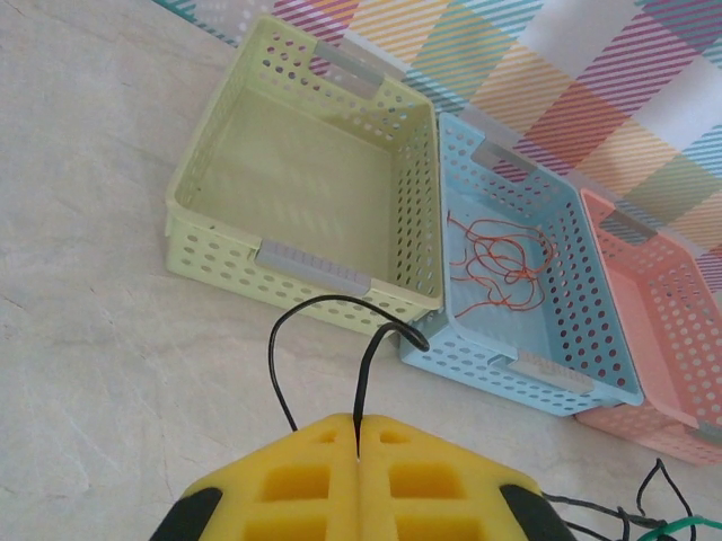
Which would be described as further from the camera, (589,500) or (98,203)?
(589,500)

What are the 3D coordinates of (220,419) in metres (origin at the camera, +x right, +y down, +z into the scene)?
(-0.089, 0.098, 0.293)

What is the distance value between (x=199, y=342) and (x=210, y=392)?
0.038 metres

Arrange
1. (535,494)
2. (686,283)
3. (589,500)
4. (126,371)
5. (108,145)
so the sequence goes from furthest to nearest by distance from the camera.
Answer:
(686,283), (589,500), (108,145), (126,371), (535,494)

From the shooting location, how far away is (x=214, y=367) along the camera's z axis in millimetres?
311

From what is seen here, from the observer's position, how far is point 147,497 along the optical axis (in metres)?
0.252

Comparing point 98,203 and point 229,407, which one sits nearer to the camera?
point 229,407

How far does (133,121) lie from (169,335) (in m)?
0.214

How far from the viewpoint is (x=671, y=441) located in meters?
0.442

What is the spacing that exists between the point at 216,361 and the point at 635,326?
550mm

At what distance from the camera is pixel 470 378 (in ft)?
1.265

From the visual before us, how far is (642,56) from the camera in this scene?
48.8 centimetres

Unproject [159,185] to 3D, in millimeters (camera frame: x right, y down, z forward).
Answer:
(-165, -73, 373)

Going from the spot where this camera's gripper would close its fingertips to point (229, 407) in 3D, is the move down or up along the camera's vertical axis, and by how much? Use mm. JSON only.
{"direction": "down", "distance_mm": 57}

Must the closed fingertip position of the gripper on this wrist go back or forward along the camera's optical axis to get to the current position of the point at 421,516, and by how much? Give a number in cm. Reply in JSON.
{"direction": "back", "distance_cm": 3.4}

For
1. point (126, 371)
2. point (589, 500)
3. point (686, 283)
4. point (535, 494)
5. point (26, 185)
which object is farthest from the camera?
point (686, 283)

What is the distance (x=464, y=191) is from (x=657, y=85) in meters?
0.245

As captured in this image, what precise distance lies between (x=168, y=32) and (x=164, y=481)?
0.467 m

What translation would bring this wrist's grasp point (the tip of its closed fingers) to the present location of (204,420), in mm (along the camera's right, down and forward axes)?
(-99, 62, 196)

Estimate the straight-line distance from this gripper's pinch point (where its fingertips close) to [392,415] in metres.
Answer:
0.274

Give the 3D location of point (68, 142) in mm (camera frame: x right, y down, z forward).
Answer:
(-232, -105, 355)

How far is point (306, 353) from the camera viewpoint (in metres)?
0.349

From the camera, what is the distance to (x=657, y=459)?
0.465m

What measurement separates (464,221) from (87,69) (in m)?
0.425

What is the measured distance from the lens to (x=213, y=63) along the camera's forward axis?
0.496m

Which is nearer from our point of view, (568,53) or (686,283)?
(568,53)

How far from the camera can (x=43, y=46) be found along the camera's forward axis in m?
0.398
